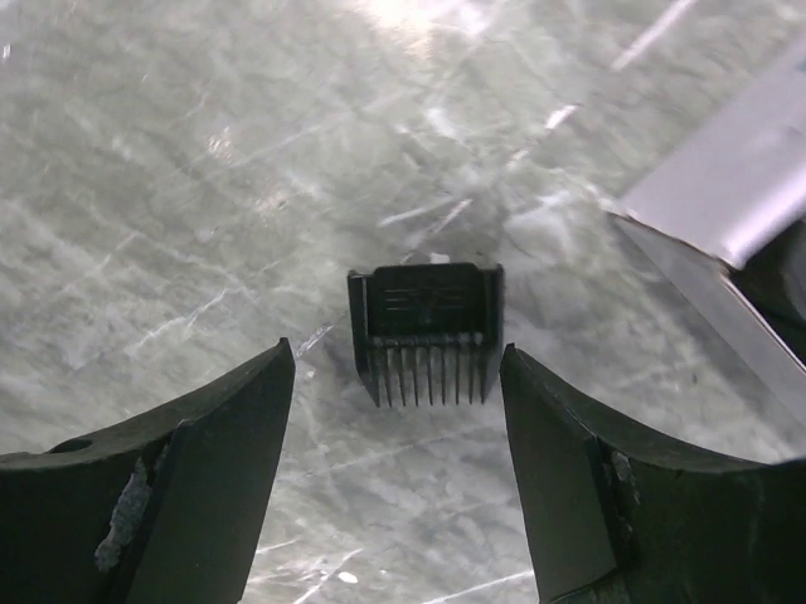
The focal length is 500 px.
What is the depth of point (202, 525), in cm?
8.9
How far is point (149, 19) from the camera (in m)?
0.140
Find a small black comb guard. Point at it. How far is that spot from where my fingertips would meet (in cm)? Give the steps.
Where the fingertips would meet: pixel (394, 360), depth ~ 14.9 cm
Small black comb guard: pixel (426, 321), depth ~ 16.0 cm
Ahead = object depth - fingertip depth = 16.0 - 14.9 = 1.1 cm
Right of the fingertips ~ 1.0 cm
Down from the fingertips ~ -1.1 cm
Straight-line distance = sqrt(ahead**2 + right**2 + down**2) = sqrt(1.1**2 + 1.0**2 + (-1.1)**2) = 1.8 cm
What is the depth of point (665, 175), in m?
0.140
